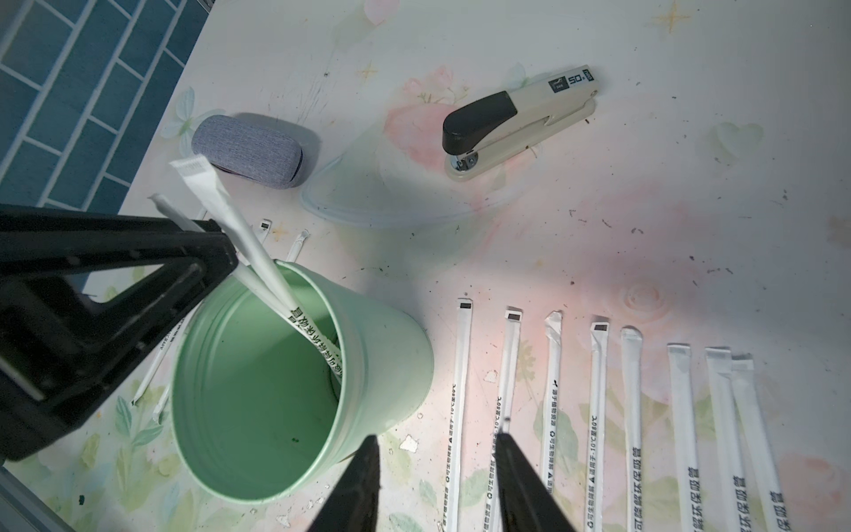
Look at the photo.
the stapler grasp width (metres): 0.061
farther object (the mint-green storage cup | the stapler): stapler
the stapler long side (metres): 0.146
